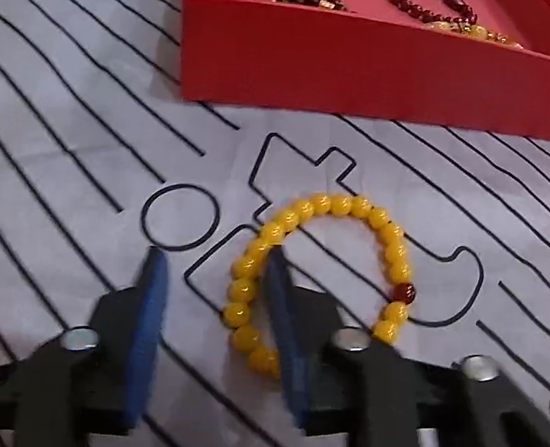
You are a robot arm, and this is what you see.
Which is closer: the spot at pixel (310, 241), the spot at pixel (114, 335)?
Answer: For the spot at pixel (310, 241) versus the spot at pixel (114, 335), closer to the camera is the spot at pixel (114, 335).
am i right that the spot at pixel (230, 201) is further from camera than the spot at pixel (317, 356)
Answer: Yes.
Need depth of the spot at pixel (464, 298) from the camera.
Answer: The spot at pixel (464, 298) appears at a camera distance of 5.7 in.
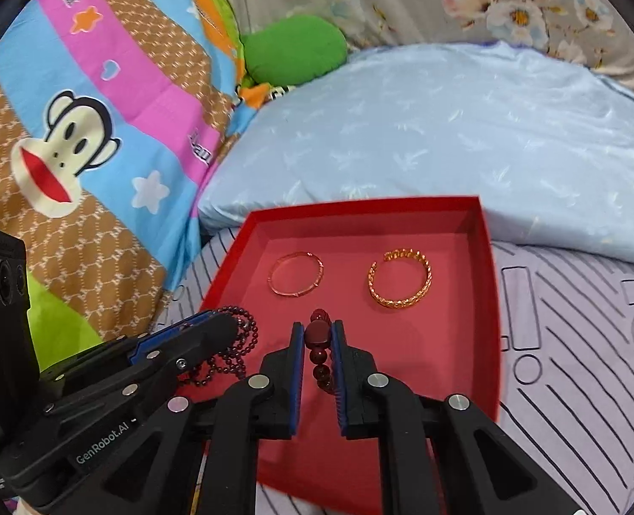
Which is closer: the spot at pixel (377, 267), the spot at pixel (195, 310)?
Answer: For the spot at pixel (377, 267) versus the spot at pixel (195, 310), closer to the camera is the spot at pixel (377, 267).
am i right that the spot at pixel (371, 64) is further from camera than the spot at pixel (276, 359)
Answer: Yes.
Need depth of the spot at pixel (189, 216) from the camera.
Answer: The spot at pixel (189, 216) appears at a camera distance of 15.2 in.
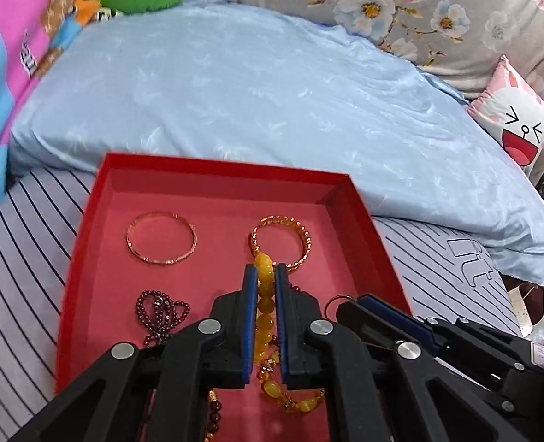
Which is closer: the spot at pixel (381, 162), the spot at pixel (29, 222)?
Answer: For the spot at pixel (381, 162) versus the spot at pixel (29, 222), closer to the camera is the spot at pixel (29, 222).
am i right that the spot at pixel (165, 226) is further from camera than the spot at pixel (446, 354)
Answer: Yes.
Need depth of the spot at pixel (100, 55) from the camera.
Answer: The spot at pixel (100, 55) appears at a camera distance of 13.3 in.
